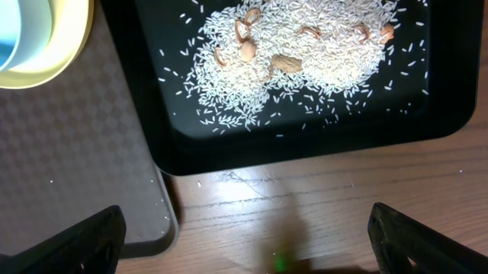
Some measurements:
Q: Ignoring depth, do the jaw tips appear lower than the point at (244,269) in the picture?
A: No.
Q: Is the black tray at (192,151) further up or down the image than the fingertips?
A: The black tray at (192,151) is further up in the image.
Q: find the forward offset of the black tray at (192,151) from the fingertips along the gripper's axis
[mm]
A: Something like 161 mm.
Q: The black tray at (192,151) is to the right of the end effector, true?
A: no
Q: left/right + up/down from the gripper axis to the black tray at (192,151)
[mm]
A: Move 53 mm to the left and 53 mm down.
